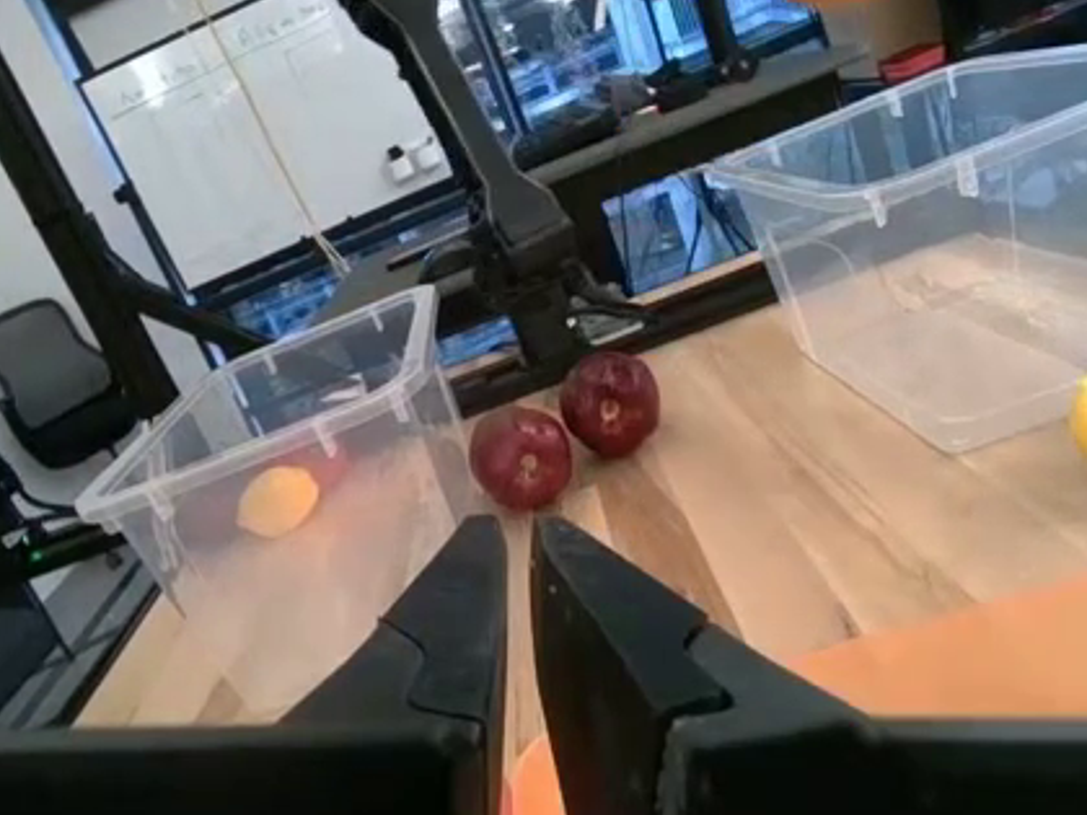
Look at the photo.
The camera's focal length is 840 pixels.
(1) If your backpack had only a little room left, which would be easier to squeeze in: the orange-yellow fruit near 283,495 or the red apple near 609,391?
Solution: the orange-yellow fruit
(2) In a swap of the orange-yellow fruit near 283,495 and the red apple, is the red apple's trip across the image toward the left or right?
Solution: left
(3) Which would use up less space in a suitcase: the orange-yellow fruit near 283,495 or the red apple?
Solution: the orange-yellow fruit
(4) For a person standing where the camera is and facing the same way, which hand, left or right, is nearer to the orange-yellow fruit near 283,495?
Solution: left
